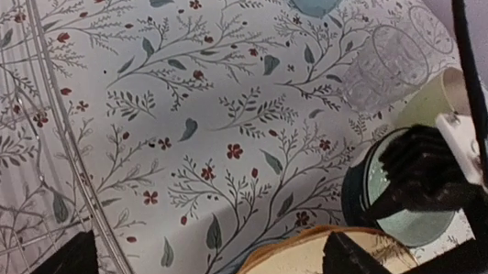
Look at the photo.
1. do i go right to grab the pale yellow-green mug? Answer yes or no.
yes
2. Please say if the dish rack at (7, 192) is on the left or right of the tool.
left
3. Forward distance along the tool axis, fingertips to the pale yellow-green mug? Report lengths in inches. Number only.
6.9
4. How much reach is still needed along the approach axis to get level with the dish rack? Report lengths in inches. Number only.
4.5
